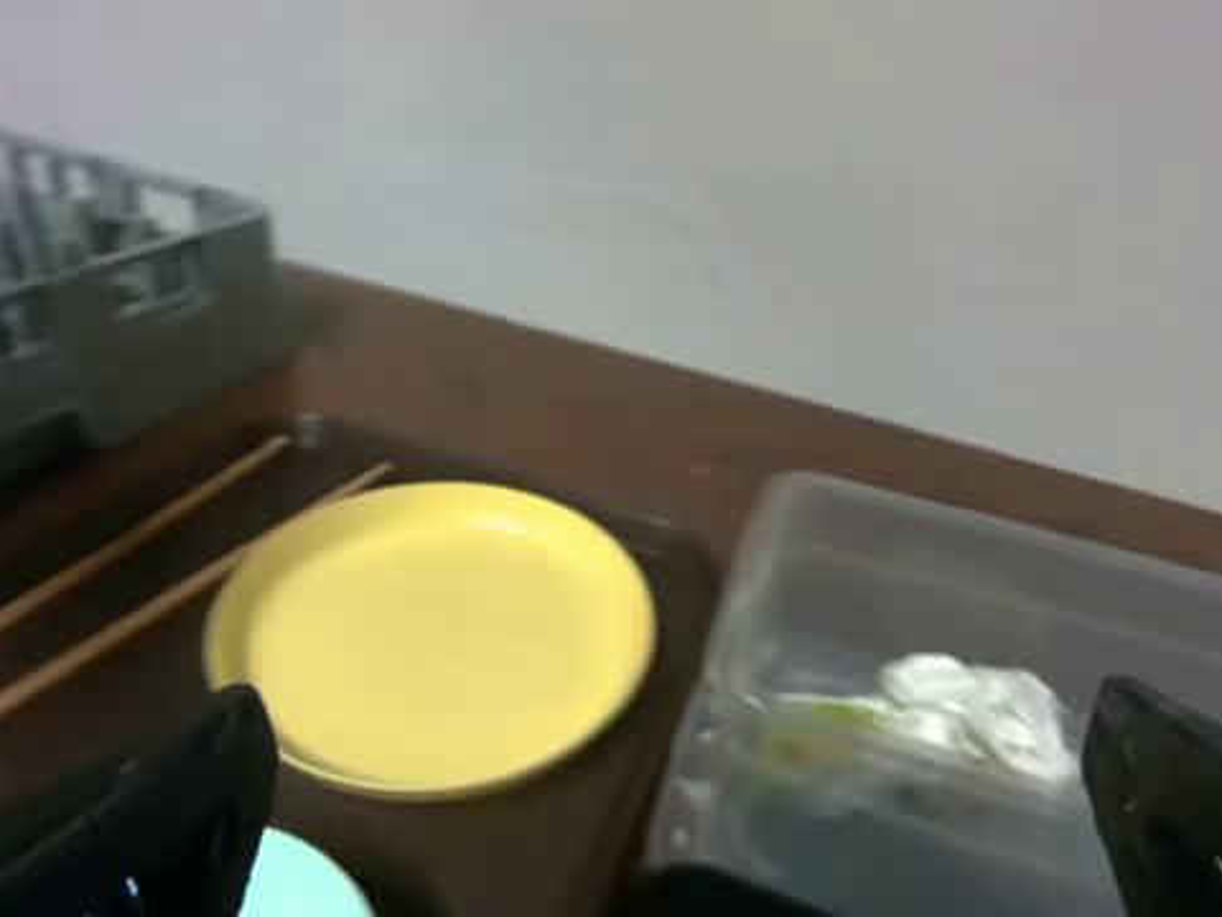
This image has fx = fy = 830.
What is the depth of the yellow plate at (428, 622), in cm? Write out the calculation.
Real size ~ 18.6 cm
Edges: (207, 639), (653, 639)
Size in pixels = 653 - 207 = 446 px
Depth = focal length * real size / size in pixels = 830 * 18.6 / 446 = 34.6 cm
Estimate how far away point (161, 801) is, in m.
0.076
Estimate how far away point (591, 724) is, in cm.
33.2
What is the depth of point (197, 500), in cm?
43.1
